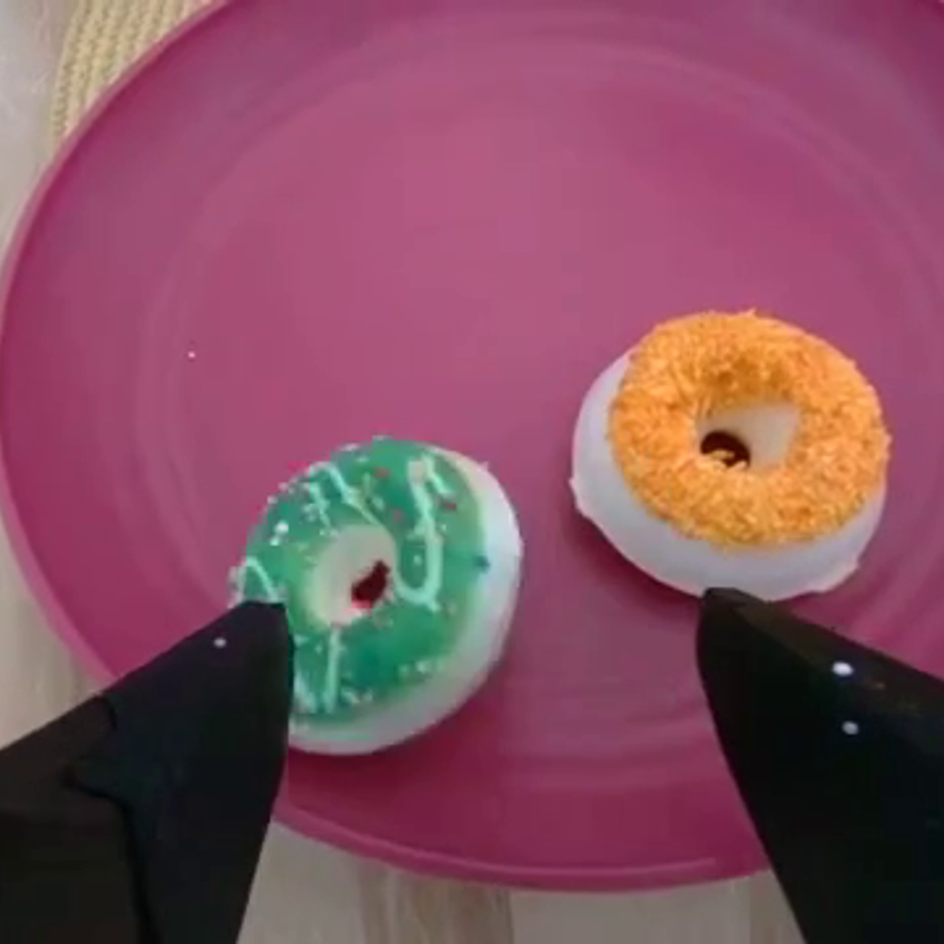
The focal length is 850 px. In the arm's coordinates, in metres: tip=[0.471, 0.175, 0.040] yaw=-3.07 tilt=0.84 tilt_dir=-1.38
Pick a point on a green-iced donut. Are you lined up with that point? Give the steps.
Green-iced donut: at (373, 591)
Spot straight below the gripper: (504, 640)
Offset right in the image: about -0.019 m
Offset up in the image: about 0.009 m
Image right, in the arm's axes = (cos(yaw), sin(yaw)) = (cos(-3.07), sin(-3.07)) = (-0.997, -0.072)
Image up, in the arm's axes = (-sin(yaw), cos(yaw)) = (0.072, -0.997)
Move = offset right * image right + offset up * image up = -0.019 * (-0.997, -0.072) + 0.009 * (0.072, -0.997) = (0.020, -0.008) m
New position = tip + move = (0.471, 0.175) + (0.020, -0.008) = (0.491, 0.167) m
Length of the move = sqrt(0.020^2 + (-0.008)^2) = 0.022 m
Lined up (within 0.02 m)? 0.022 >= 0.02, so no
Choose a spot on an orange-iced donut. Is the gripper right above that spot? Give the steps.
Orange-iced donut: at (738, 452)
Spot straight below the gripper: (504, 640)
Offset right in the image: about 0.038 m
Offset up in the image: about 0.032 m
Image right, in the arm's axes = (cos(yaw), sin(yaw)) = (cos(-3.07), sin(-3.07)) = (-0.997, -0.072)
Image up, in the arm's axes = (-sin(yaw), cos(yaw)) = (0.072, -0.997)
Move = offset right * image right + offset up * image up = 0.038 * (-0.997, -0.072) + 0.032 * (0.072, -0.997) = (-0.036, -0.035) m
New position = tip + move = (0.471, 0.175) + (-0.036, -0.035) = (0.435, 0.140) m
Length of the move = sqrt((-0.036)^2 + (-0.035)^2) = 0.050 m
Lined up (within 0.02 m)? 0.050 >= 0.02, so no
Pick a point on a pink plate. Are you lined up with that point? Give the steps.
Pink plate: at (360, 213)
Spot straight below the gripper: (504, 640)
Offset right in the image: about -0.027 m
Offset up in the image: about 0.100 m
Image right, in the arm's axes = (cos(yaw), sin(yaw)) = (cos(-3.07), sin(-3.07)) = (-0.997, -0.072)
Image up, in the arm's axes = (-sin(yaw), cos(yaw)) = (0.072, -0.997)
Move = offset right * image right + offset up * image up = -0.027 * (-0.997, -0.072) + 0.100 * (0.072, -0.997) = (0.034, -0.098) m
New position = tip + move = (0.471, 0.175) + (0.034, -0.098) = (0.505, 0.077) m
Length of the move = sqrt(0.034^2 + (-0.098)^2) = 0.104 m
Lined up (within 0.02 m)? 0.104 >= 0.02, so no
